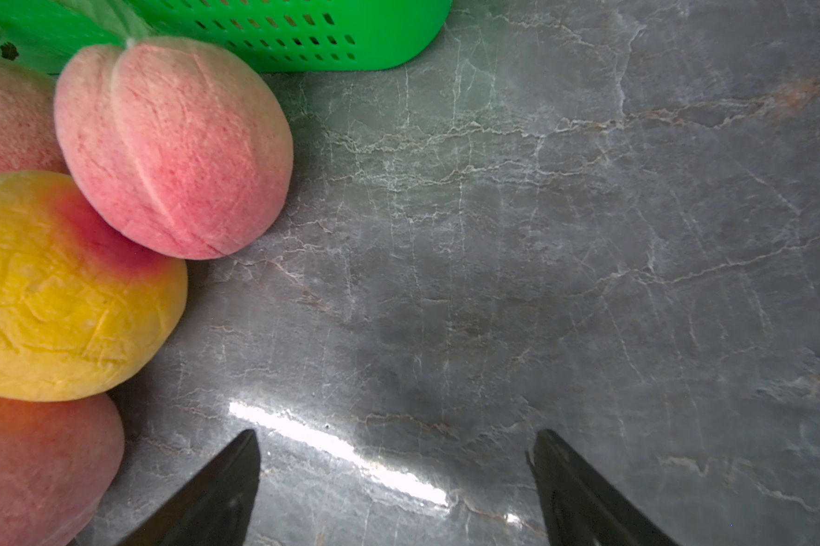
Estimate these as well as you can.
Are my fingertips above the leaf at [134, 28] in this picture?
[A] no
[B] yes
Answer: A
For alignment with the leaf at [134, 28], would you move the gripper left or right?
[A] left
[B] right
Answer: A
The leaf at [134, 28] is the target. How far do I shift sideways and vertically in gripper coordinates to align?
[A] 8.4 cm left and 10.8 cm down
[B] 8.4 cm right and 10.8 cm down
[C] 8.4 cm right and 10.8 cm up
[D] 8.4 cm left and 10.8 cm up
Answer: D
